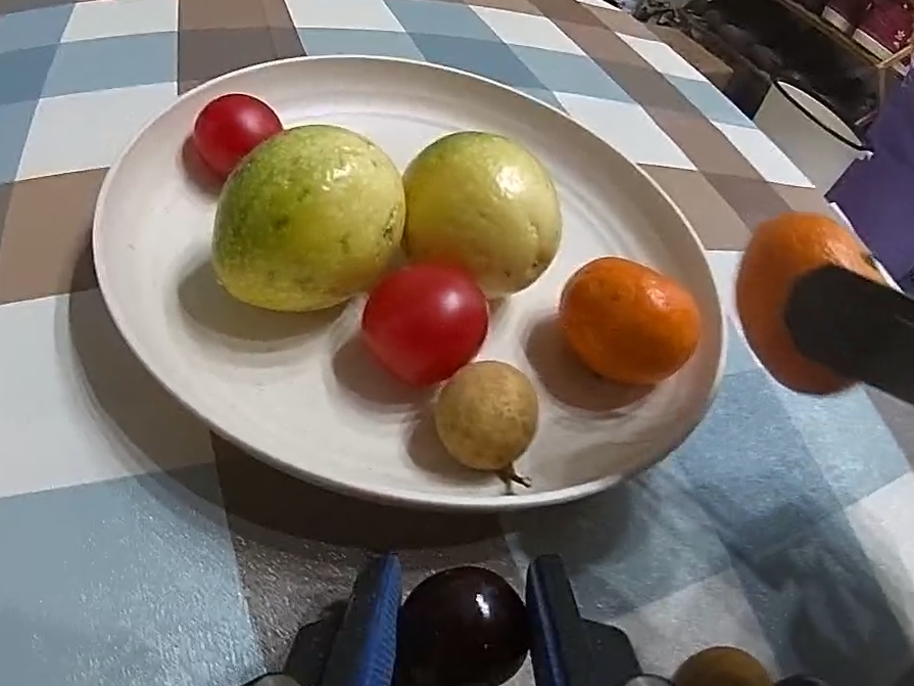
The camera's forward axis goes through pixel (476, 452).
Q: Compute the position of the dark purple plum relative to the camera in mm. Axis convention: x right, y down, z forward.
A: (0, 41, 112)
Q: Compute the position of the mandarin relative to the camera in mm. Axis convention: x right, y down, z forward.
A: (45, -23, 164)
